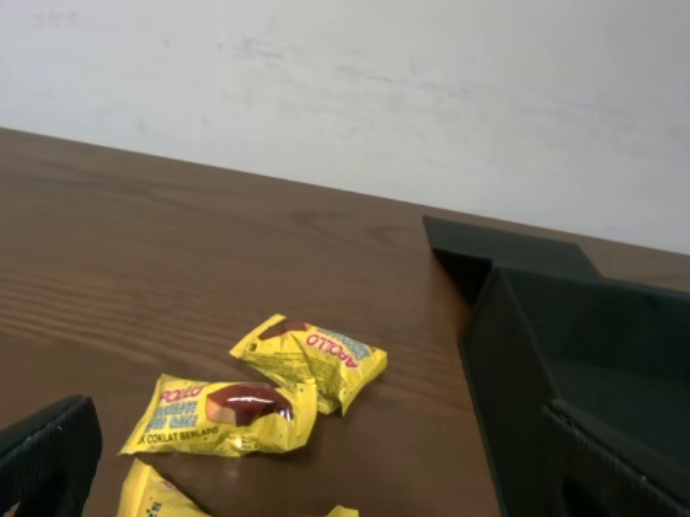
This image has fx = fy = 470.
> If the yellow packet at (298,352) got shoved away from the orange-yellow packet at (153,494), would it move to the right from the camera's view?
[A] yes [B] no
[A]
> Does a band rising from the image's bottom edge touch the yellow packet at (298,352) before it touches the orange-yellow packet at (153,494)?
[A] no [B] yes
[A]
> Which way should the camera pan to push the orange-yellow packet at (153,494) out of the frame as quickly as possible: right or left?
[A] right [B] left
[A]
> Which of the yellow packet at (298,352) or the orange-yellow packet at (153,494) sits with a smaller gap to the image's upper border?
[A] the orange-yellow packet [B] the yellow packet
[B]
